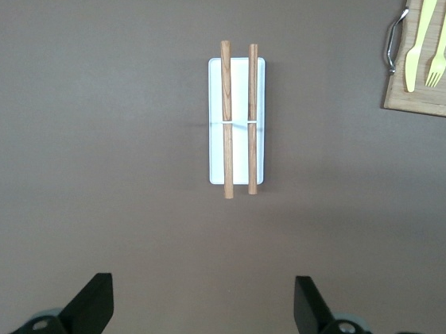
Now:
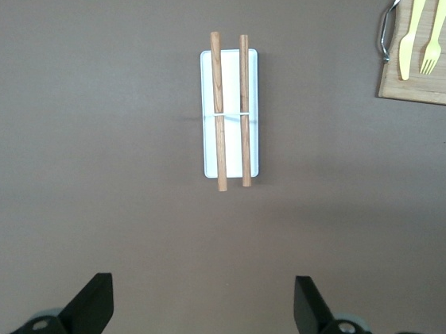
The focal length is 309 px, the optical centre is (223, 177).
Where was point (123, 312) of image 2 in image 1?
[124, 316]
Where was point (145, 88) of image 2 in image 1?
[153, 93]
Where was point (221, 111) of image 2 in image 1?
[229, 119]
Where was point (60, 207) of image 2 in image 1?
[63, 210]
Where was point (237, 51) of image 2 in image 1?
[246, 59]
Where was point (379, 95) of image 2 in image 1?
[385, 106]
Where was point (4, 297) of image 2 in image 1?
[4, 298]
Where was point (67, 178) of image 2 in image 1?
[71, 180]
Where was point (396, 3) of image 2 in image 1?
[403, 16]
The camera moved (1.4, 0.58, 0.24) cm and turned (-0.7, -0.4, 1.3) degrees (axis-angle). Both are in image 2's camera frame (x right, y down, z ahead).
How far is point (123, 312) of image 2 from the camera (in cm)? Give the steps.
In image 1: (124, 316)
Lens distortion: small
With the camera's turn undone = (124, 316) rotated by (0.7, 0.4, -1.3) degrees = (130, 313)
Shift in x = 130 − 123 = 7 px, too small to triangulate
Depth ≈ 67.7 cm
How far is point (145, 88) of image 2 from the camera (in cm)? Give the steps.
In image 1: (153, 93)
Lens distortion: small
With the camera's turn undone = (153, 93) rotated by (0.7, 0.4, -1.3) degrees = (153, 91)
Shift in x = 153 − 145 = 8 px, too small to triangulate
Depth ≈ 59.5 cm
